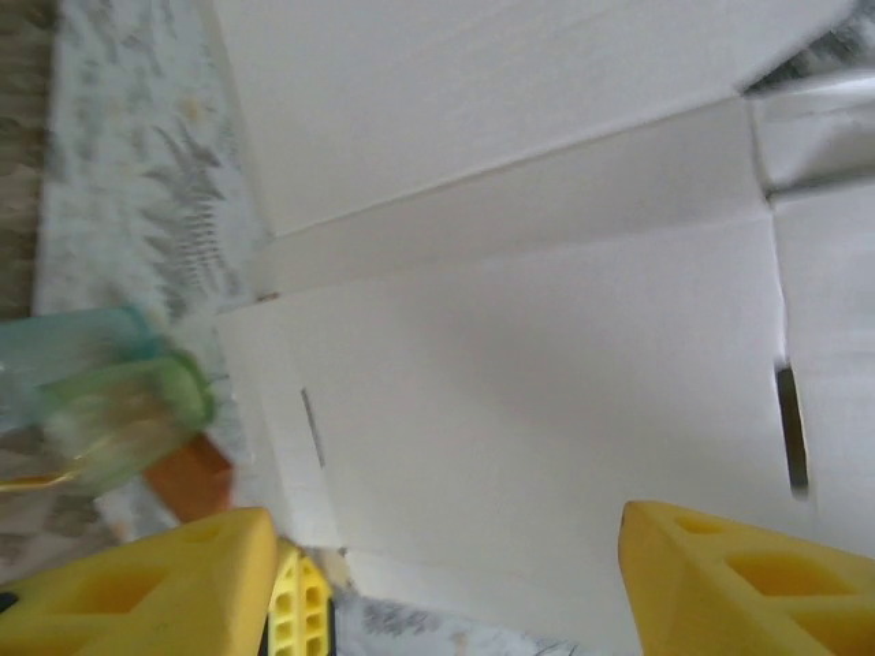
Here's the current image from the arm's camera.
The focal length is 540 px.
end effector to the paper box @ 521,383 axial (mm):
101
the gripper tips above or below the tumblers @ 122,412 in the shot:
below
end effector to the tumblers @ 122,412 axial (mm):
221
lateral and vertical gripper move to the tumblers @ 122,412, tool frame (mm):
left: 207, down: 124
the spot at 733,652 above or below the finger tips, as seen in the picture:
below
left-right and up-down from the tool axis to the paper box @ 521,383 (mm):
right: 29, down: 31
